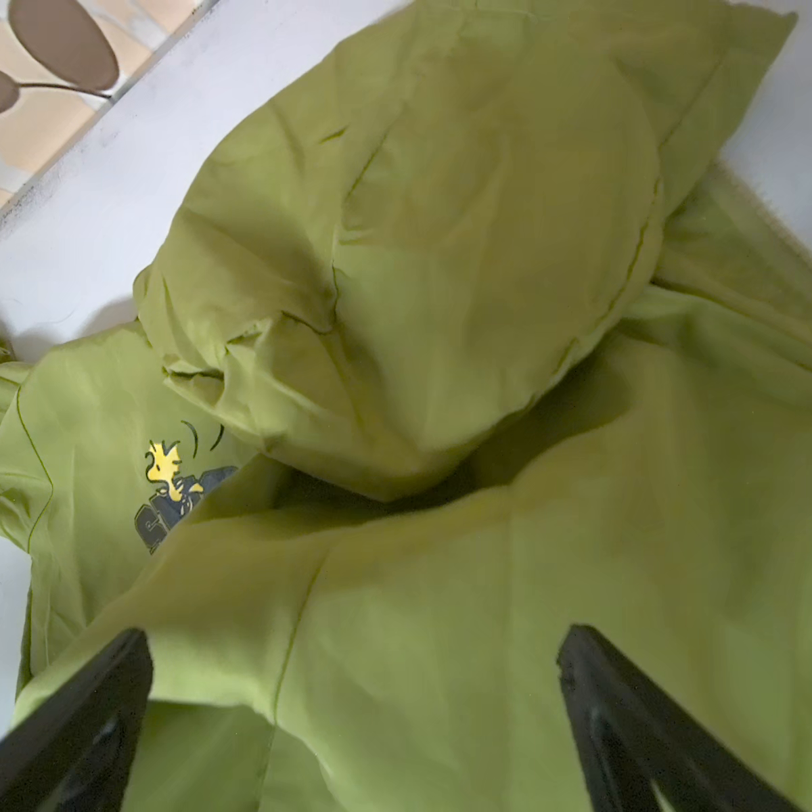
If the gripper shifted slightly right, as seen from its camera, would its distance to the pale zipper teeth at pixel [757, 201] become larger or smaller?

Smaller.

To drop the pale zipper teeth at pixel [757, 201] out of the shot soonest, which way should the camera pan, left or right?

Left.

